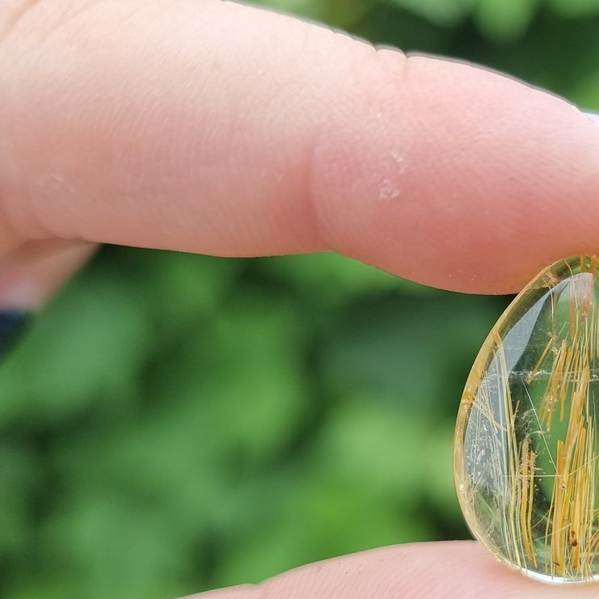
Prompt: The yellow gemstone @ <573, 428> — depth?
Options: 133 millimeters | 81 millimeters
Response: 133 millimeters

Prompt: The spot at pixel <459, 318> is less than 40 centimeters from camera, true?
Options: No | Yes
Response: Yes

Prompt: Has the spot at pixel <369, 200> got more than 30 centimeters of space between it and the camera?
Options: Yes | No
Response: No

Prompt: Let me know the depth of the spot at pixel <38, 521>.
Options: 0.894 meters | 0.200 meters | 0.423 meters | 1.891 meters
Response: 0.200 meters

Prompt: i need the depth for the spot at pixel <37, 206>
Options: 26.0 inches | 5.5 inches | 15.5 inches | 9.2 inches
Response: 5.5 inches

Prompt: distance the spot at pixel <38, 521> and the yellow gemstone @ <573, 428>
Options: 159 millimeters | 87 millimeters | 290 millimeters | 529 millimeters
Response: 87 millimeters

